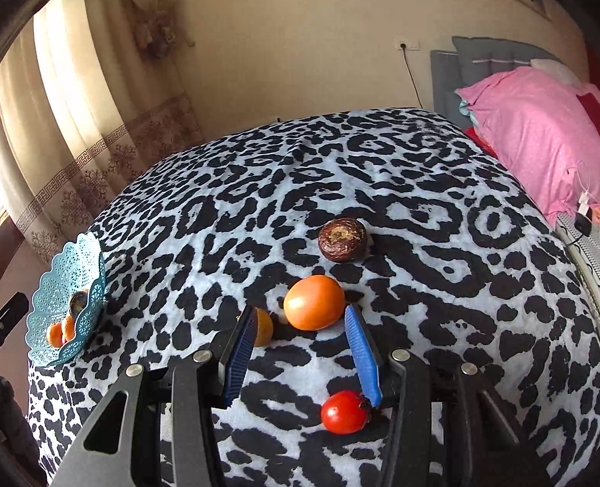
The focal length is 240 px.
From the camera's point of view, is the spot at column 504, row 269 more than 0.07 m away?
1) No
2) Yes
2) Yes
